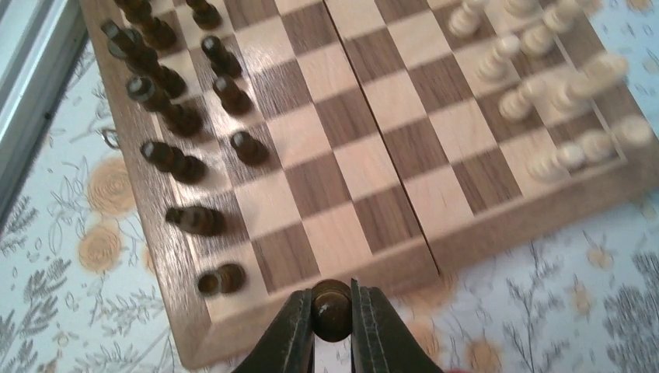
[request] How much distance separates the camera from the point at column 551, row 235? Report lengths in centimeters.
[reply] 20.1
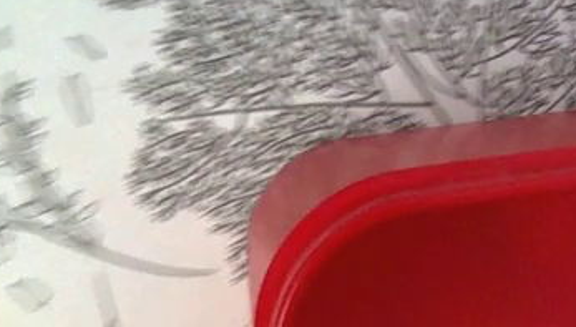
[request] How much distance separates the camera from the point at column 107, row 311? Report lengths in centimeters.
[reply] 14.4
